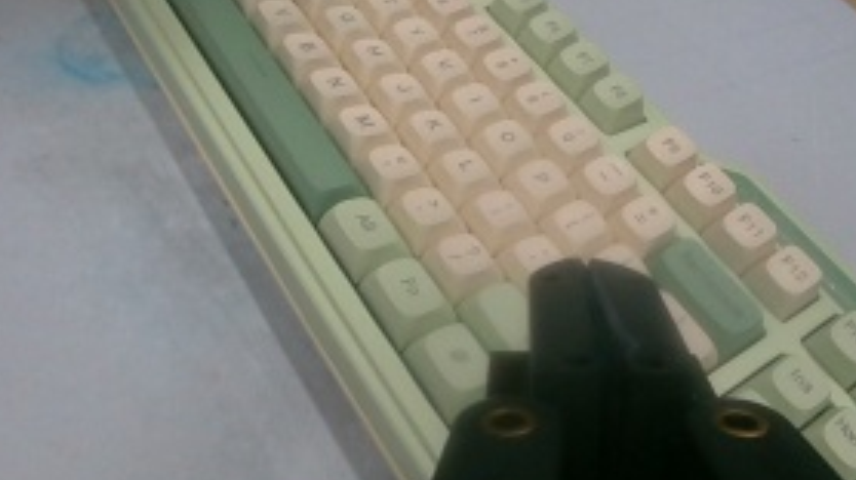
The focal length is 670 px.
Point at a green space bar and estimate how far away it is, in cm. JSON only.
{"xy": [309, 158], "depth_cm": 19.1}
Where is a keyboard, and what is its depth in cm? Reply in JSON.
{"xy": [438, 152], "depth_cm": 20.6}
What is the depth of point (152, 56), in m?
0.222
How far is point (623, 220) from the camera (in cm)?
20.1
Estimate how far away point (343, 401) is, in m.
0.181
